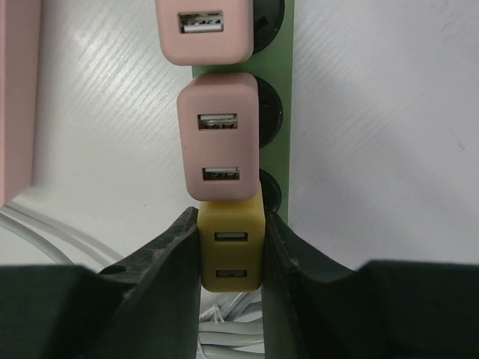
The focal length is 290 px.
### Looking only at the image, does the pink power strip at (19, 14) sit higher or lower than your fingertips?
higher

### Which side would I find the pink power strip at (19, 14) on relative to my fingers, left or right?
left

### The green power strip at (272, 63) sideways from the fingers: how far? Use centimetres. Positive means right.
1.8

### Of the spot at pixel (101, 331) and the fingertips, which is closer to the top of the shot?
the fingertips

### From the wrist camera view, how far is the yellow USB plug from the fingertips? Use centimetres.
4.2

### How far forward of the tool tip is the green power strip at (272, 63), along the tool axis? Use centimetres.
3.9

